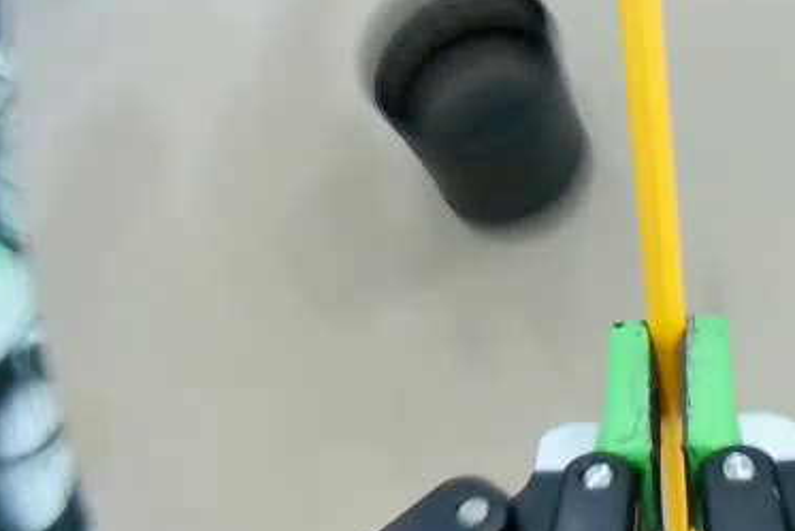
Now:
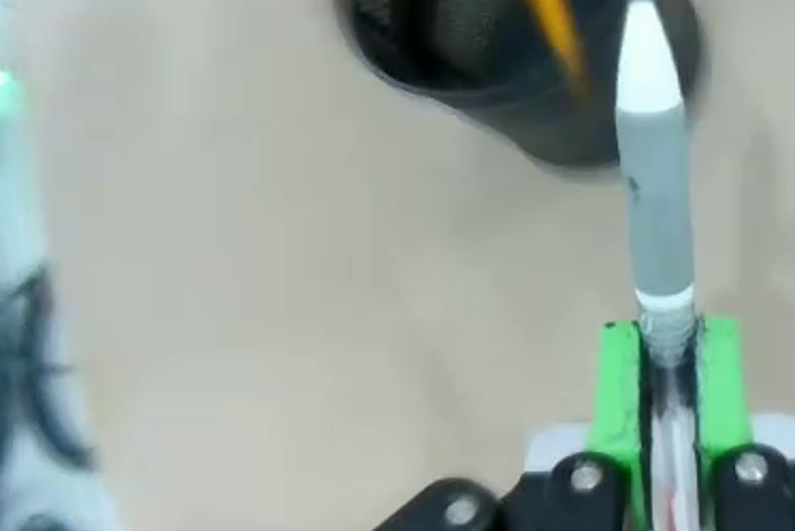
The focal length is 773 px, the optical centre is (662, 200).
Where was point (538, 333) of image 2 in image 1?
[476, 344]
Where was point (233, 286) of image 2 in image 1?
[228, 331]
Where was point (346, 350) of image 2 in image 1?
[324, 371]
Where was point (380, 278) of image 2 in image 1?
[354, 315]
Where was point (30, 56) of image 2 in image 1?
[35, 157]
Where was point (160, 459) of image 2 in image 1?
[148, 482]
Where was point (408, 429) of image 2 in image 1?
[374, 427]
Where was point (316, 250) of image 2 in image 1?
[302, 298]
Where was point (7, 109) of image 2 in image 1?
out of view
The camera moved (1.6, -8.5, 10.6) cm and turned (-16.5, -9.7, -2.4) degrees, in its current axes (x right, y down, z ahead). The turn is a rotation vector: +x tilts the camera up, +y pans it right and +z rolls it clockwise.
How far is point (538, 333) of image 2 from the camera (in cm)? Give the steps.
In image 1: (476, 344)
Lens distortion: small
With the camera's turn undone = (476, 344) rotated by (16.5, 9.7, 2.4) degrees = (611, 113)
Parallax in y = 113 − 333 = -220 px
Pixels from centre = 113 − 200 = -87 px
Depth = (focal length × move down − pixels from centre × move ahead) / parallax = (773 × (-8.5) − (-87) × 10.6) / (-220) = (-6570.5 − (-922.2)) / (-220) = -5648.3 / (-220) = 25.7 cm
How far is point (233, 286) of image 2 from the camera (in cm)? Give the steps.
In image 1: (228, 331)
Lens distortion: too large to triangulate
Depth by eye ≈ 29.0 cm
